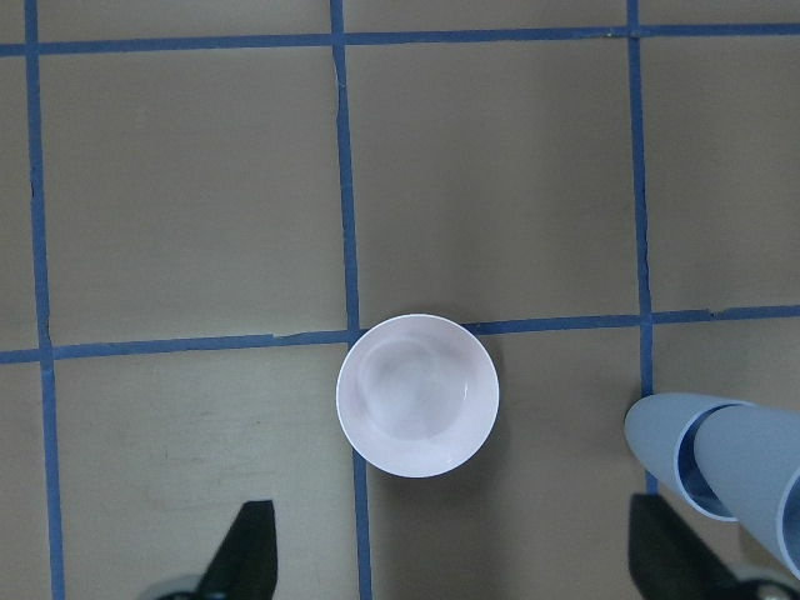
What advance is still needed to bring the fingertips level with the cups located at (713, 456) (centimeters)? Leave out the unit. -> 19.3
Is the cups located at (713, 456) sitting left or right of the fingertips? -> right
